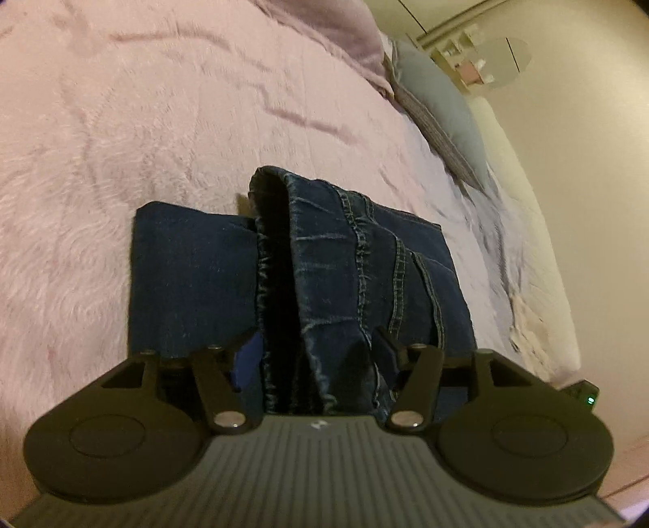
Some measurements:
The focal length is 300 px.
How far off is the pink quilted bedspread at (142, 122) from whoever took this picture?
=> ~156 millimeters
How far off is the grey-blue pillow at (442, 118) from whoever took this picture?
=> ~612 millimeters
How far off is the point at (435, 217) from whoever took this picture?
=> ~539 millimeters
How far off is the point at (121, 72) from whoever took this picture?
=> ~158 millimeters
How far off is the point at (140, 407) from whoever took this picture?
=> ~57 millimeters
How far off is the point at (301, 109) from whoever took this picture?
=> ~328 millimeters
